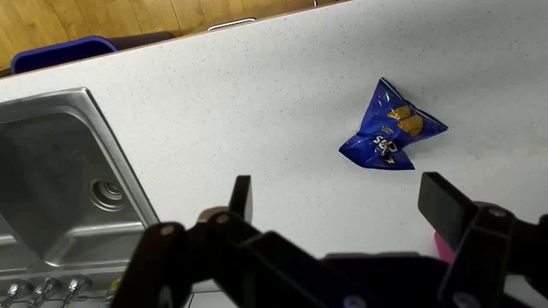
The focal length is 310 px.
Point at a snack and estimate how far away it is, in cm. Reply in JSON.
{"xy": [396, 124], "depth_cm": 49.1}
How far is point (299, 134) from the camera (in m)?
0.579
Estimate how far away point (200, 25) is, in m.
1.355
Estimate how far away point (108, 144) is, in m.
0.633
